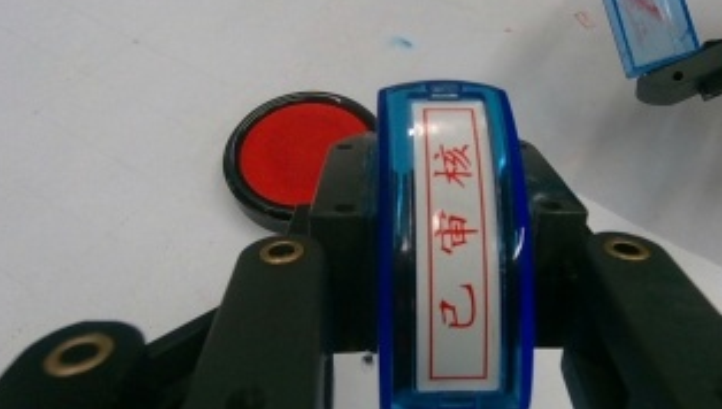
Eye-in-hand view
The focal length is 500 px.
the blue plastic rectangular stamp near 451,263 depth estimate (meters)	0.080
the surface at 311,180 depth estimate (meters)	0.203
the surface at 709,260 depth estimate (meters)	0.192
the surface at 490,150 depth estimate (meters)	0.085
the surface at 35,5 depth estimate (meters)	0.284
